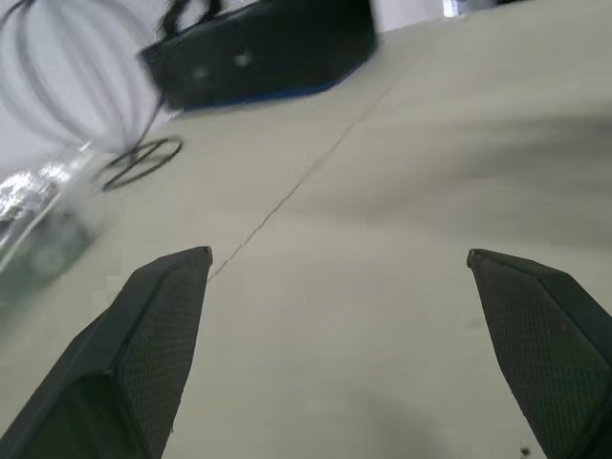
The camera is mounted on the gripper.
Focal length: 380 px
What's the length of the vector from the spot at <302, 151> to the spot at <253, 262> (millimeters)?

Straight line: 147 mm.

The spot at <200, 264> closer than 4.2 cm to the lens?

nope

